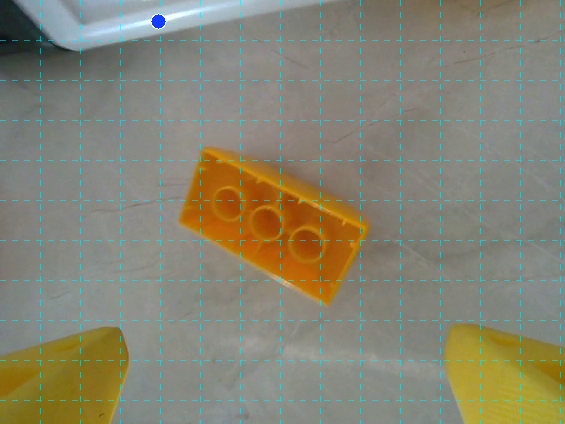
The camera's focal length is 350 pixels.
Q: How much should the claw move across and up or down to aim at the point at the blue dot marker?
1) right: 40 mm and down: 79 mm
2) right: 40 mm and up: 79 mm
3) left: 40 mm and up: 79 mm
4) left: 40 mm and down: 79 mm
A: 3) left: 40 mm and up: 79 mm
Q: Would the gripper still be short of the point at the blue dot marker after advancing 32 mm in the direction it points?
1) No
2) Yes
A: 2) Yes
